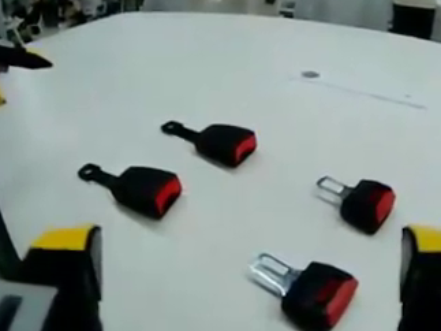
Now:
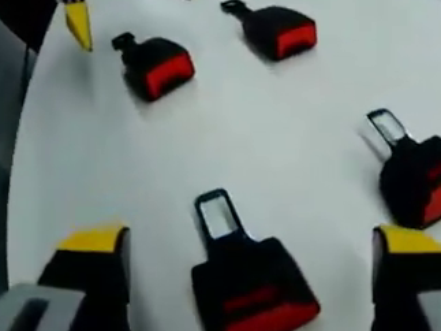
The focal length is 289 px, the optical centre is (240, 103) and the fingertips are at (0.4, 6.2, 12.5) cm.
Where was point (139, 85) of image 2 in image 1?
[145, 208]
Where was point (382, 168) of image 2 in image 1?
[340, 208]
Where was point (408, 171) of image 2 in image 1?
[357, 202]
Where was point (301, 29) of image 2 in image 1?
[246, 140]
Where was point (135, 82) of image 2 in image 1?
[139, 207]
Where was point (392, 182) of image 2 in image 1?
[350, 212]
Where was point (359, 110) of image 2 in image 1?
[309, 182]
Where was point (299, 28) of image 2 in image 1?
[245, 140]
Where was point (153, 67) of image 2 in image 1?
[158, 192]
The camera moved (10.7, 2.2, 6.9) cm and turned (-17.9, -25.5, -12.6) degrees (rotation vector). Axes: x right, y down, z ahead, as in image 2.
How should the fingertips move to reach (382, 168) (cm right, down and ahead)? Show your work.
In image 1: (340, 208)
Lens distortion: noticeable, but triangulation still works here
With the camera's turn undone = (340, 208) rotated by (17.9, 25.5, 12.6) degrees = (481, 166)
Disparity in x = 481 − 382 = 99 px
Pixels from centre = 481 − 240 = 241 px
Depth = (focal length × move right − pixels from centre × move ahead) ÷ disparity = (289 × 10.7 − 241 × 6.9) ÷ 99 = (3092.3 − 1662.9) ÷ 99 = 1429.4 ÷ 99 = 14.4 cm
Right of the camera ≈ 8.0 cm
Down from the camera ≈ 3.6 cm
From the fingertips = (right, down, depth) − fingertips = (8.0, 3.6, 14.4) − (0.4, 6.2, 12.5) = (7.6, -2.6, 1.9) cm
Between the fingers? no
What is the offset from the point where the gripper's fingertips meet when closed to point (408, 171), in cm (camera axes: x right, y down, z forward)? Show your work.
In image 1: (357, 202)
Lens distortion: noticeable, but triangulation still works here
With the camera's turn undone = (357, 202) rotated by (17.9, 25.5, 12.6) degrees = (509, 168)
Disparity in x = 509 − 408 = 101 px
Pixels from centre = 509 − 240 = 269 px
Depth = (focal length × move right − pixels from centre × move ahead) ÷ disparity = (289 × 10.7 − 269 × 6.9) ÷ 101 = (3092.3 − 1856.1) ÷ 101 = 1236.2 ÷ 101 = 12.2 cm
Right of the camera ≈ 8.3 cm
Down from the camera ≈ 3.3 cm
From the fingertips = (right, down, depth) − fingertips = (8.3, 3.3, 12.2) − (0.4, 6.2, 12.5) = (7.9, -2.9, -0.3) cm
Between the fingers? no
